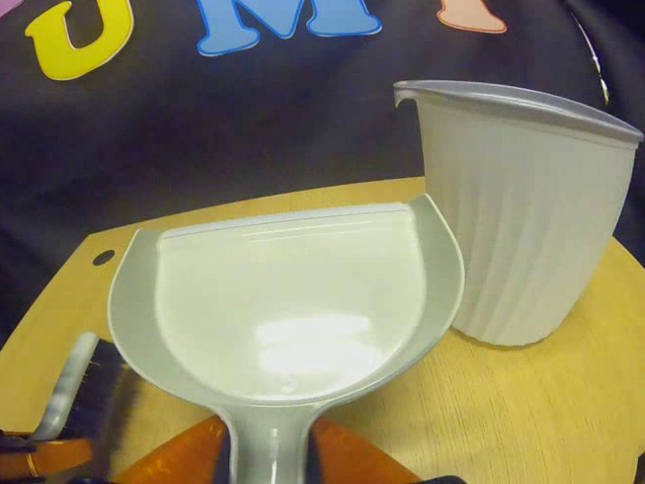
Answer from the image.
the point at column 308, row 313 vs the point at column 18, row 287 nearer:
the point at column 308, row 313
the point at column 502, row 276 depth estimate:
220 mm
the point at column 505, row 104 depth estimate:
143 mm
